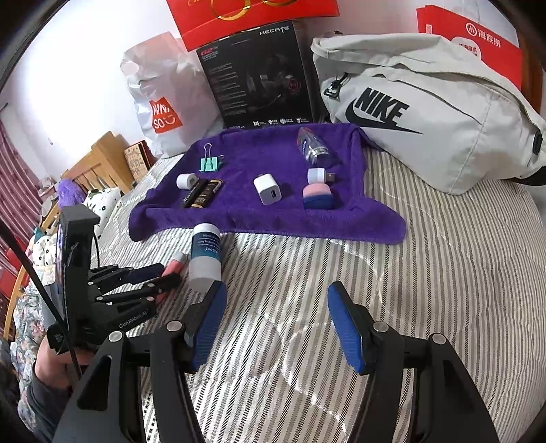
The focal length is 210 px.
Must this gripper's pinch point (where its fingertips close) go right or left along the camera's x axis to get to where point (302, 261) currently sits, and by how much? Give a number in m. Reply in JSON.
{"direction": "right", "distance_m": 0.025}

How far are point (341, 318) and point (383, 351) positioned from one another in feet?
0.103

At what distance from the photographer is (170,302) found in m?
0.218

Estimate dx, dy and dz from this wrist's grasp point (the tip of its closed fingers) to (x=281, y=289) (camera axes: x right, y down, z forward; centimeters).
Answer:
(0.2, 2.0, 7.2)

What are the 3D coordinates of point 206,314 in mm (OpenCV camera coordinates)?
(-30, 35, 80)

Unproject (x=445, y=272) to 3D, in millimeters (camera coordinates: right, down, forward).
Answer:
(172, 41, 162)

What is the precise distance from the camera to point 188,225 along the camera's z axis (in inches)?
11.01

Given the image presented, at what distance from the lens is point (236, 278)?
0.221 metres

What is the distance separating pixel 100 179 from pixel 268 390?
134.3 centimetres

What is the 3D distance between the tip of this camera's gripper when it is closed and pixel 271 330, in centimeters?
7.2

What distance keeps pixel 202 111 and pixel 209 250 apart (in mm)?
354

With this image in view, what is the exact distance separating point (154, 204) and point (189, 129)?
213mm

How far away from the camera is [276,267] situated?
8.56 inches

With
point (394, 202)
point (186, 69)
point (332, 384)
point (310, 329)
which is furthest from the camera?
point (186, 69)

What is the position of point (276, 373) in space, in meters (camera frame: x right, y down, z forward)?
(-0.001, 0.121, 0.150)

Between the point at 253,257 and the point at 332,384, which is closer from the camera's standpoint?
the point at 332,384

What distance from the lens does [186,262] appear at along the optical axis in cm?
25.1

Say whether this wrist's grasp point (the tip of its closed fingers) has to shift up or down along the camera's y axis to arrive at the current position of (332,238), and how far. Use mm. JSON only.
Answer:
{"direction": "up", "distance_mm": 30}

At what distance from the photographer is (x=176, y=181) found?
35.0 centimetres

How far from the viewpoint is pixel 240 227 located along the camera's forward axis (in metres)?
0.247

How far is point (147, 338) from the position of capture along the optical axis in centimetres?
6.4

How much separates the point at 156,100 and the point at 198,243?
0.336 m

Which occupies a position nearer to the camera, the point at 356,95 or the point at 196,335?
the point at 196,335

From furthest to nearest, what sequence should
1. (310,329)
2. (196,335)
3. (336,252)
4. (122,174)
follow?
(122,174) > (336,252) > (310,329) > (196,335)

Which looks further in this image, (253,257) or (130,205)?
(130,205)

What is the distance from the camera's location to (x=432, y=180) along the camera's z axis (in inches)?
8.69
